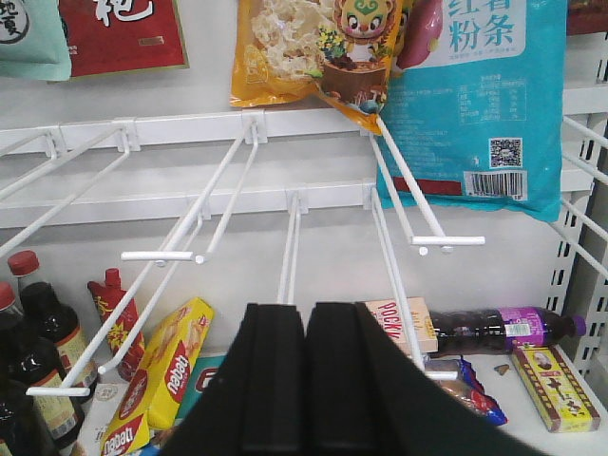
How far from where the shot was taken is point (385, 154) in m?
0.511

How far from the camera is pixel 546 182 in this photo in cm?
44.0

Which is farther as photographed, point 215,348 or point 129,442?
point 215,348

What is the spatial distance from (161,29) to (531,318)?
0.608 meters

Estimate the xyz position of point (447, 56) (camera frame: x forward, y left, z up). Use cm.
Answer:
(42.5, -12.7, 14.5)

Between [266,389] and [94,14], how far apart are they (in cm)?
47.7

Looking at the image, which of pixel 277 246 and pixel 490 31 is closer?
pixel 490 31

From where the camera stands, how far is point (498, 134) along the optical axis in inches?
17.25

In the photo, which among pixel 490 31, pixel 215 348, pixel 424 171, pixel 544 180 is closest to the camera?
pixel 490 31

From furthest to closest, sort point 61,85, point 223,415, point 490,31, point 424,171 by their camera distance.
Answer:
point 61,85
point 424,171
point 490,31
point 223,415

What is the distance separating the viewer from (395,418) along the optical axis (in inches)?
2.76

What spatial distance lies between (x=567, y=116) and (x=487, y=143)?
180mm

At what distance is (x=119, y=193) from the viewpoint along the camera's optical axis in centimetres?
59.9

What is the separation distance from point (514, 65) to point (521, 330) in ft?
1.335

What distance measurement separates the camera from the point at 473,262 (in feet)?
2.191

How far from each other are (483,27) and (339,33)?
12.5 centimetres

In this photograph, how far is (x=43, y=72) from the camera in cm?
29.4

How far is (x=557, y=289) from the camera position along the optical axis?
69.4 centimetres

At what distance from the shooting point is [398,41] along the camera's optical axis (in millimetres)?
436

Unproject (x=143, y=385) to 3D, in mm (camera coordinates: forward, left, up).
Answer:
(570, 200, -208)

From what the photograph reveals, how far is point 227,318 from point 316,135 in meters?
0.319

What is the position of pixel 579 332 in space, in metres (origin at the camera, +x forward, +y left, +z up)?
(0.676, -0.390, -0.168)

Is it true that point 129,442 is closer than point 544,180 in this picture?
No
